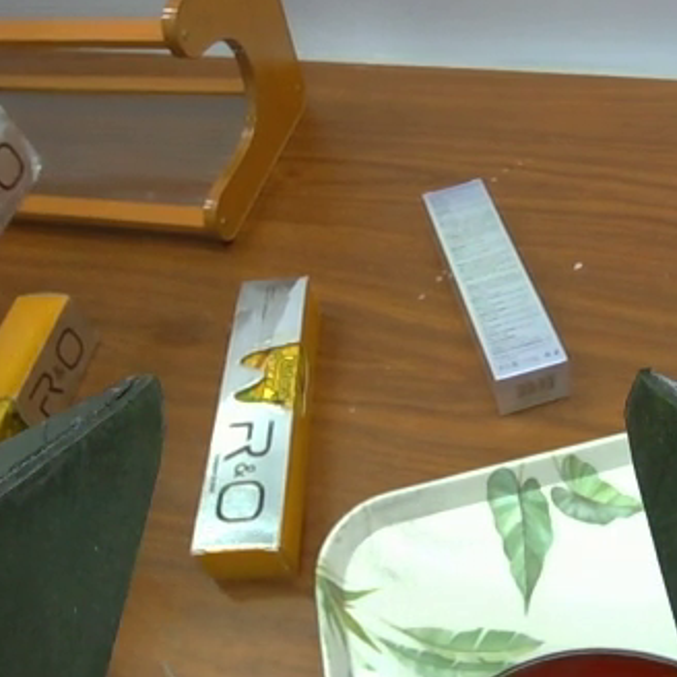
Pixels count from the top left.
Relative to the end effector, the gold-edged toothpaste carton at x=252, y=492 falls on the left.
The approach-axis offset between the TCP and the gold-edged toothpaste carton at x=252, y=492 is 11.3 centimetres.
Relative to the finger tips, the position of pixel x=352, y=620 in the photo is lower.
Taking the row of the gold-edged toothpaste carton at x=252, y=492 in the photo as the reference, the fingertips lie above it.
